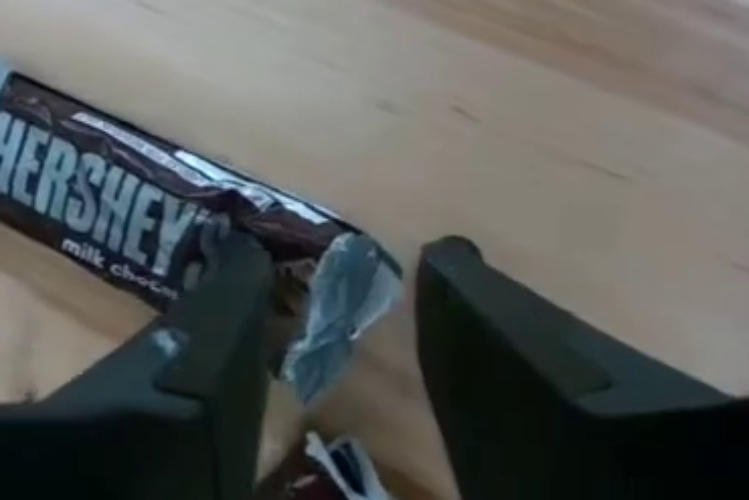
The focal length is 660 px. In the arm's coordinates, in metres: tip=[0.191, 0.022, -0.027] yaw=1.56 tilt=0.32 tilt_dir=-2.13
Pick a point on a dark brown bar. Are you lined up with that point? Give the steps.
Dark brown bar: at (106, 193)
Spot straight below the gripper: (356, 271)
Gap right in the image ≈ -0.035 m
Gap up in the image ≈ 0.015 m
Image right, in the arm's axes = (cos(yaw), sin(yaw)) = (cos(1.56), sin(1.56)) = (0.011, 1.000)
Image up, in the arm's axes = (-sin(yaw), cos(yaw)) = (-1.000, 0.011)
Move = gap right * image right + gap up * image up = -0.035 * (0.011, 1.000) + 0.015 * (-1.000, 0.011) = (-0.015, -0.035) m
Goal = tip + move = (0.191, 0.022) + (-0.015, -0.035) = (0.176, -0.013) m
Length of the move = sqrt((-0.015)^2 + (-0.035)^2) = 0.038 m
Lined up (within 0.02 m)? 0.038 >= 0.02, so no
